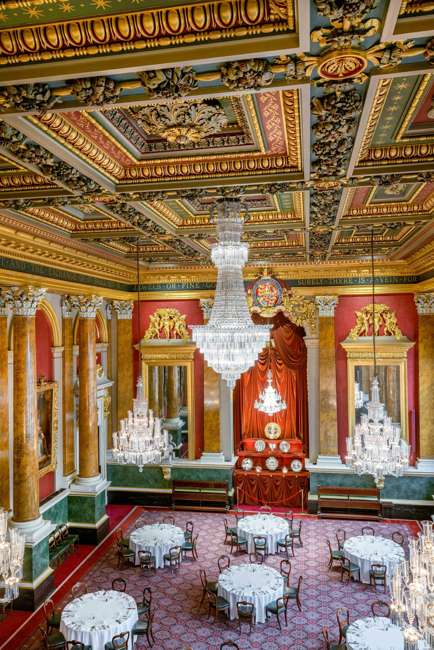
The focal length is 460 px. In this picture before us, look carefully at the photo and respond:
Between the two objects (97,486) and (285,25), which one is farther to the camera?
(97,486)

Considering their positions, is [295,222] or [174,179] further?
[295,222]

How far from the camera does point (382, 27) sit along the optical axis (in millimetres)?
2420

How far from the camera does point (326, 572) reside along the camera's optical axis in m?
9.37

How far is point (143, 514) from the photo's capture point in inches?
487

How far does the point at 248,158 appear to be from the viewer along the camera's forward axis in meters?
4.70

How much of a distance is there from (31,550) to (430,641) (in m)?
6.58

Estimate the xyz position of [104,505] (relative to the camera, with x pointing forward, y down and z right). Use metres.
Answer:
(11.31, 4.45, -2.77)

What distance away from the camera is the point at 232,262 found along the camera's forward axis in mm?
5812

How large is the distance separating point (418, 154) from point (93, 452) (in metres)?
9.47

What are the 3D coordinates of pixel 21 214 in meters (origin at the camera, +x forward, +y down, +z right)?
(6.69, -1.62, -2.86)

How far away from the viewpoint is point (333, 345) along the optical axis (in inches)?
479

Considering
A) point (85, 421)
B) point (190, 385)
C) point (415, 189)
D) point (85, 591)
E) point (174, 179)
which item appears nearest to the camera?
point (174, 179)

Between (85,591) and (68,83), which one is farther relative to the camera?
(85,591)

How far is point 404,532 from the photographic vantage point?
10812 millimetres

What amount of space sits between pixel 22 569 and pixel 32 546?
93 cm

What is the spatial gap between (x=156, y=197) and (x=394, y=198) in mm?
3538

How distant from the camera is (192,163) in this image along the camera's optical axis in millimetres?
4816

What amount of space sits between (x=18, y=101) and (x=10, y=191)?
8.28 feet

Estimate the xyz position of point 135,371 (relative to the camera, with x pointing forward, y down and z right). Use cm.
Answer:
(1356, 137, -241)

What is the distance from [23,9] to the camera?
2445 mm

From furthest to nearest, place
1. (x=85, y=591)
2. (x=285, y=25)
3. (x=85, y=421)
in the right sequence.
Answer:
(x=85, y=421), (x=85, y=591), (x=285, y=25)

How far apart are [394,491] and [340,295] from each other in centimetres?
521
